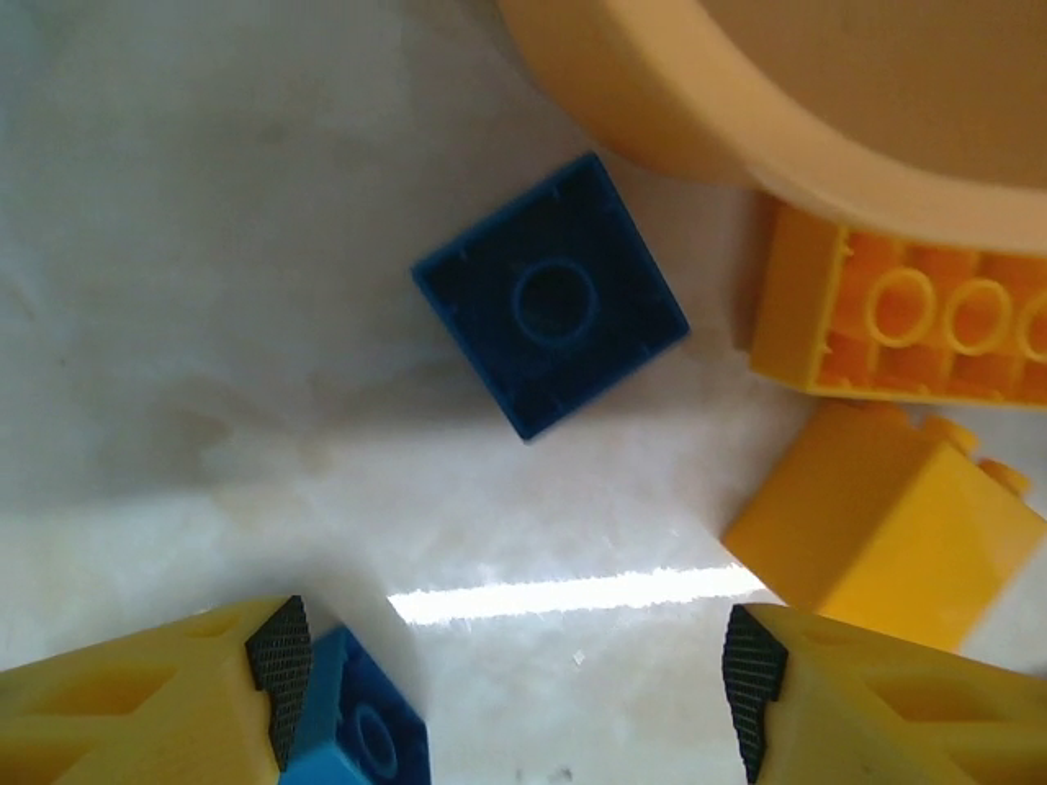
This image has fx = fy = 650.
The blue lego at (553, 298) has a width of 30 millimeters.
